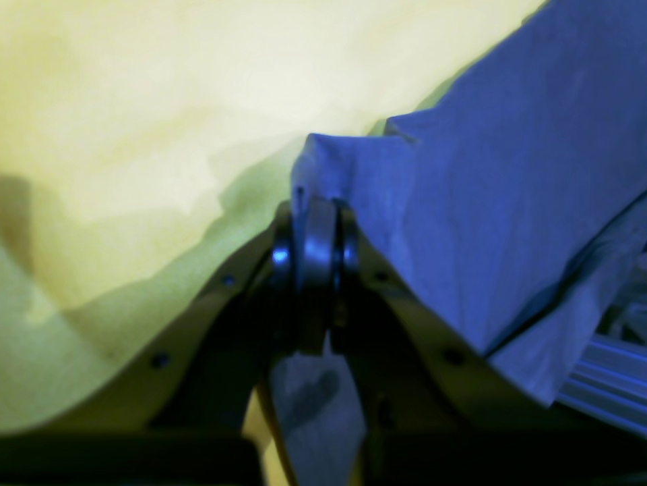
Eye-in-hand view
Input: How far away does the spot at pixel [643, 358] sit from the point where this was shot?
A: 0.238m
B: 0.346m
C: 0.503m
Output: B
Input: What's the distance from my viewpoint to the spot at pixel [319, 343]?
A: 0.102m
B: 0.061m
Output: A
Input: Of the two, the spot at pixel [329, 266] and the spot at pixel [574, 384], which is closest to the camera?
A: the spot at pixel [574, 384]
B: the spot at pixel [329, 266]
Output: B
Input: From this vantage point, how far off is the spot at pixel [60, 258]?
A: 0.372m
B: 0.048m
C: 0.095m
D: 0.188m
Output: C
Input: The spot at pixel [320, 327]: more than 0.052m from the lens or not?
A: No
B: Yes
Output: B
Input: How far into the scene is the spot at pixel [74, 39], counting from the camera?
A: 0.085m
B: 0.167m
Output: A
